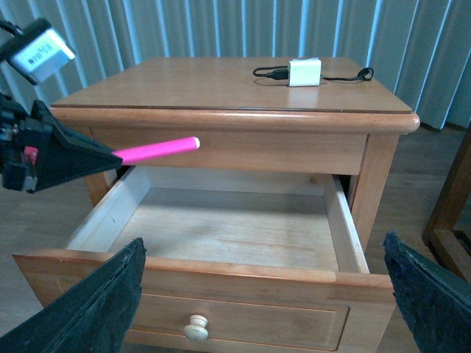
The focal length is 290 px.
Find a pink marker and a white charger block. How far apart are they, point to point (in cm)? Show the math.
Pink marker: at (135, 154), depth ~ 27.8 cm
White charger block: at (305, 71), depth ~ 45.1 cm
Offset in the image plane ~ 24.8 cm
Depth offset = 45.1 - 27.8 = 17.3 cm
Distance = sqrt(offset in the image plane**2 + depth offset**2) = sqrt(24.8**2 + 17.3**2) = 30.2 cm
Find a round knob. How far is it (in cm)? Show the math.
Pixel: (195, 331)
Edges: (184, 327), (204, 327)
Size in pixels = 204 - 184 = 20 px
Physical size ~ 2.1 cm
Depth = focal length * physical size / size in pixels = 290 * 2.1 / 20 = 30.4 cm
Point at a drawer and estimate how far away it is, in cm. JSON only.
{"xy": [254, 251], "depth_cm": 43.2}
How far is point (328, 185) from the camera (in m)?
0.493
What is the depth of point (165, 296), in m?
0.297
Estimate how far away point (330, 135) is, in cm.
37.0
